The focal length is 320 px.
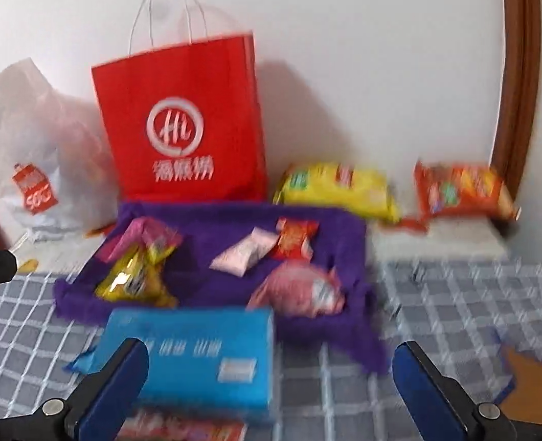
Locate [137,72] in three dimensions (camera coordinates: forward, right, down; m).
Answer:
(0.367, -0.178, -0.204)

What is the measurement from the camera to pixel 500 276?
335 millimetres

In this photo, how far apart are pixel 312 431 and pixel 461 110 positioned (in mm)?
564

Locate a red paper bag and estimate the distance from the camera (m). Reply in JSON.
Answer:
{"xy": [182, 132], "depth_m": 0.416}

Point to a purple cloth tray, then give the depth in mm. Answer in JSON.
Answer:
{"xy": [341, 234], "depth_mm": 393}

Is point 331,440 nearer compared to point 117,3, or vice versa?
point 331,440

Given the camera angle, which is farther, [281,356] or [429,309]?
[429,309]

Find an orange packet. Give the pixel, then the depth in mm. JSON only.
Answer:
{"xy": [458, 193], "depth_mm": 455}

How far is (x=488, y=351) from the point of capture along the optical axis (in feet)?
0.816

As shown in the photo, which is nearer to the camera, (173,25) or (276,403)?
(276,403)

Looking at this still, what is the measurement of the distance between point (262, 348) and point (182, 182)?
30.8 cm

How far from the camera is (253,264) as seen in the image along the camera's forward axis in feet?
1.275

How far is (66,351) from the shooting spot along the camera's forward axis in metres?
0.282

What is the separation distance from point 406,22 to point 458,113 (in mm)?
192

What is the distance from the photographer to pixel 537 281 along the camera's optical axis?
321 millimetres

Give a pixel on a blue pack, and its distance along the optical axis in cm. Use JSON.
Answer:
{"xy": [193, 357], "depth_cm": 21.8}

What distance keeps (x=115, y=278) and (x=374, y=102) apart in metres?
0.472

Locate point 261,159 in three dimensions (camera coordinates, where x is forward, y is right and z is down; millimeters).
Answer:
(482, -14, -95)

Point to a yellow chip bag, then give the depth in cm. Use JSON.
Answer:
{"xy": [336, 188], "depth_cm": 46.9}

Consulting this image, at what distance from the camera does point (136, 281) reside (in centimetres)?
29.8

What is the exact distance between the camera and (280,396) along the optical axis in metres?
0.242

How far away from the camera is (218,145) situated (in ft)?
1.388
